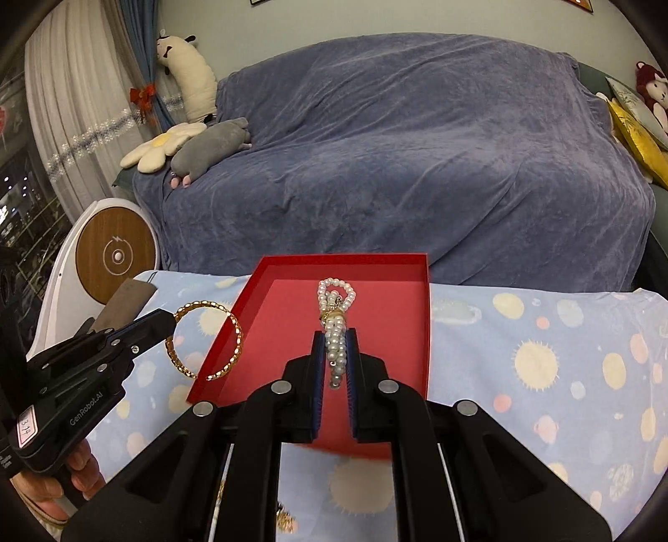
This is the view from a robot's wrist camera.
Question: Please tell me whether the spot at (230, 123) or the spot at (470, 377) is farther from the camera.
Answer: the spot at (230, 123)

Question: Report the depth value at the spot at (166, 307). In centimeters, please. Roughly is fine.
Answer: ~41 cm

Question: I need to know if the spot at (297, 316) is closer than 24 cm to the camera. Answer yes or no.
Answer: no

Question: What's the range from the camera to the spot at (424, 343)? In centimeters, please. Roughly is fine.
Answer: ~26 cm

